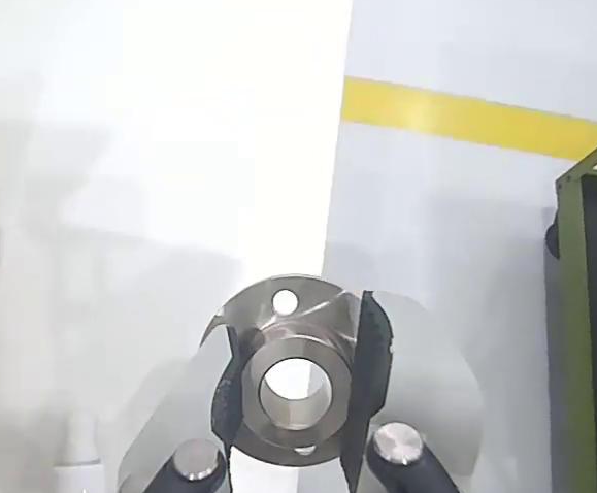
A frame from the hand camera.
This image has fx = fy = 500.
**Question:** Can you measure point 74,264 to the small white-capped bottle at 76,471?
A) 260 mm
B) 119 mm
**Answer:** B) 119 mm

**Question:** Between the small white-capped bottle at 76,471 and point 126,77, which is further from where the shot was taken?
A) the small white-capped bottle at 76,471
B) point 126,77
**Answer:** B) point 126,77

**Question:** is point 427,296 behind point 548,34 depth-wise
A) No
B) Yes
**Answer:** A) No

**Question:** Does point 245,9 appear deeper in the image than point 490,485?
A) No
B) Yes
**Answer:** A) No

